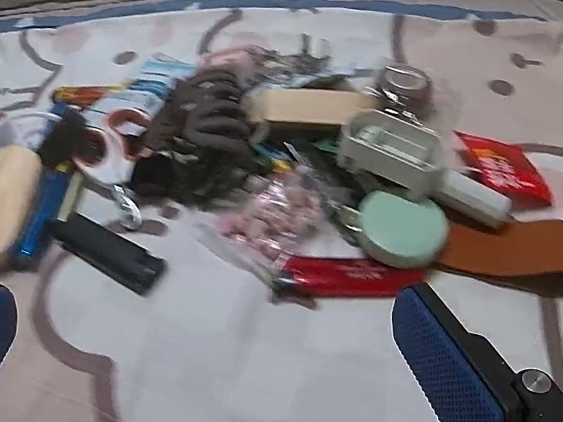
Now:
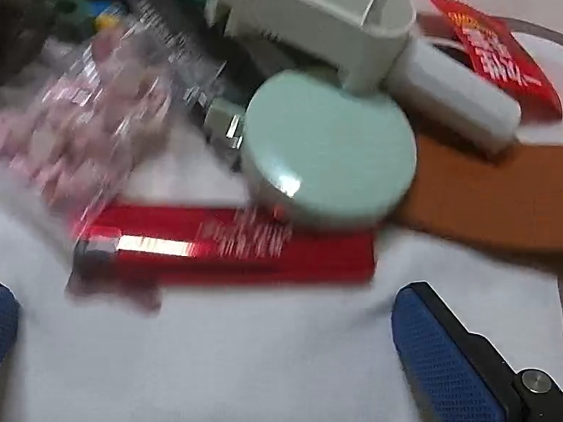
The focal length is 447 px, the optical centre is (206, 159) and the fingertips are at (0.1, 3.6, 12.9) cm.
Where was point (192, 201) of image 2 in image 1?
[332, 256]
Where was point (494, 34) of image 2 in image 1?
[504, 158]
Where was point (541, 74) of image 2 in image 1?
[539, 178]
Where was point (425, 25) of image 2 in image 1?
[462, 155]
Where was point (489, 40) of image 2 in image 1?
[499, 163]
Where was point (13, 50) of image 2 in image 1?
[226, 178]
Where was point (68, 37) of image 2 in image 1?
[256, 171]
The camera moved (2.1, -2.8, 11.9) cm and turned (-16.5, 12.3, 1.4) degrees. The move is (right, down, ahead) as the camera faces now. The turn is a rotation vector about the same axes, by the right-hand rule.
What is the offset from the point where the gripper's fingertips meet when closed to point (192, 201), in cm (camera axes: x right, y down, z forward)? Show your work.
Match in image 1: (332, 256)
Lens distortion: too large to triangulate
Depth by eye ≈ 12.4 cm
Right of the camera = (x − centre x) × depth ÷ focal length = (192 − 206) × 12.4 ÷ 447 = -0.4 cm
Down from the camera = (y − centre y) × depth ÷ focal length = (201 − 159) × 12.4 ÷ 447 = 1.2 cm
From the fingertips = (right, down, depth) − fingertips = (-0.4, 1.2, 12.4) − (0.1, 3.6, 12.9) = (-0.5, -2.4, -0.5) cm
Is that point where the fingertips would close? no
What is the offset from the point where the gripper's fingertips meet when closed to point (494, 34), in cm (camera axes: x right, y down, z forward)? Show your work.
Match in image 1: (504, 158)
Lens distortion: too large to triangulate
Depth by eye ≈ 14.3 cm
Right of the camera ≈ 11.2 cm
Down from the camera ≈ -4.9 cm
From the fingertips = (right, down, depth) − fingertips = (11.2, -4.9, 14.3) − (0.1, 3.6, 12.9) = (11.1, -8.5, 1.4) cm
Is that point where the fingertips would close? no
